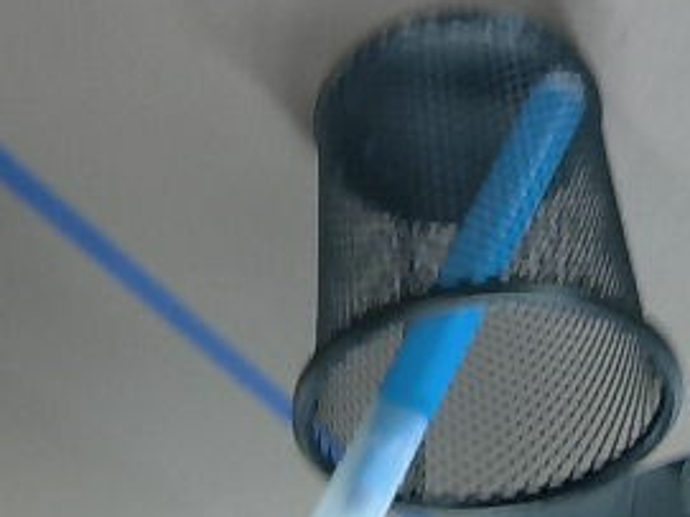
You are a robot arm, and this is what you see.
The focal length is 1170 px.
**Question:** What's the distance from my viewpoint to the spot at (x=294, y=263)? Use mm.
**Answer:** ~376 mm.

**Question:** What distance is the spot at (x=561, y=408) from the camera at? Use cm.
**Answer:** ~31.1 cm.

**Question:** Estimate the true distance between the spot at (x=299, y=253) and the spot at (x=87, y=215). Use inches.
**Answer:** ~2.6 in.

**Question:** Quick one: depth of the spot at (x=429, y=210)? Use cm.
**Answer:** ~26.9 cm.

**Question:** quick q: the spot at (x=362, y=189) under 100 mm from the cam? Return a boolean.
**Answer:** False

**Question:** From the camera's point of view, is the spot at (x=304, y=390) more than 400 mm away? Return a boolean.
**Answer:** False

